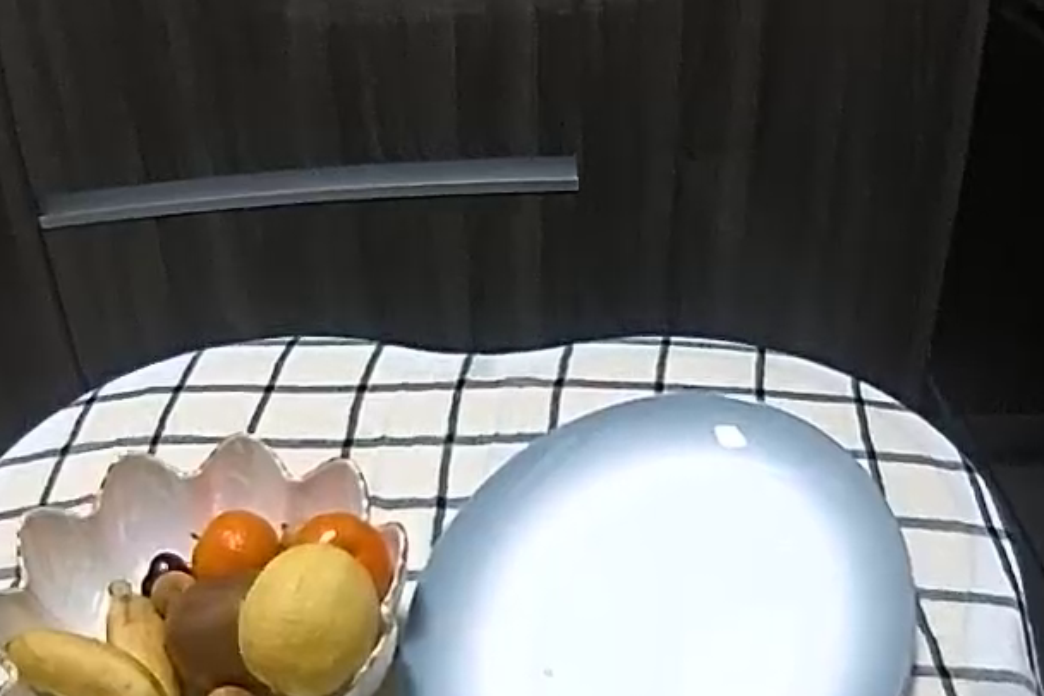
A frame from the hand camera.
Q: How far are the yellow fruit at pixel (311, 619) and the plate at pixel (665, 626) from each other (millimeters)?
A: Best guess: 178 millimeters.
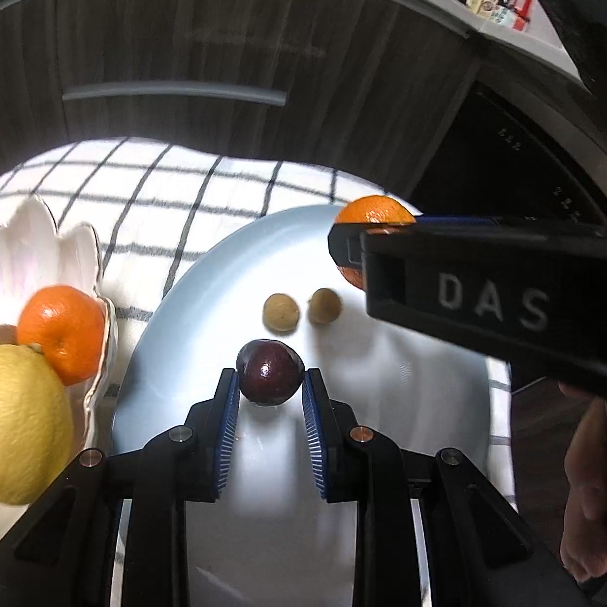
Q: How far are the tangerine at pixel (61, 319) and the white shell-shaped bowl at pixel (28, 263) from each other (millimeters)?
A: Best guess: 99 millimeters.
